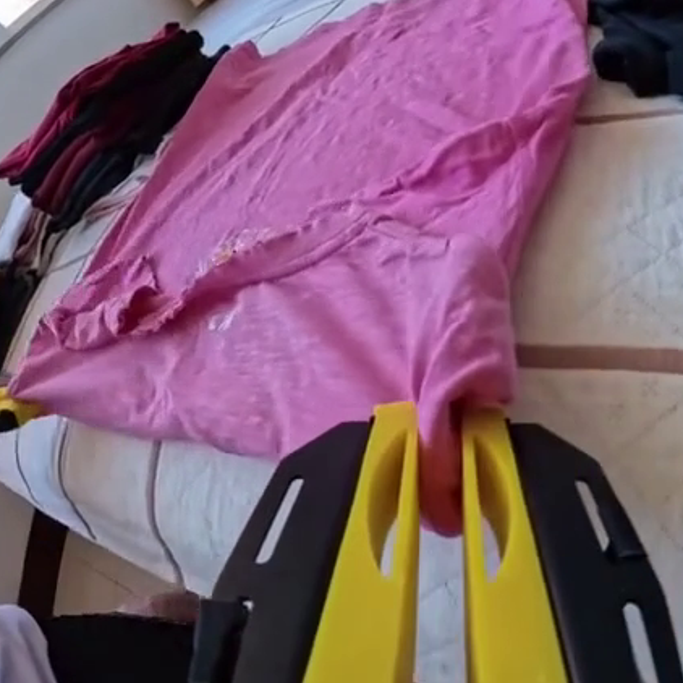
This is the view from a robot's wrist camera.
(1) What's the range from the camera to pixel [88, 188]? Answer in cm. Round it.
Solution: I'd say 68 cm.
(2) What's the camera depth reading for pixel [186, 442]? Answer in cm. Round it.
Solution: The camera is 32 cm from pixel [186, 442].
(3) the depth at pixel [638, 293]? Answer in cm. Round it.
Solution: It's 19 cm away.
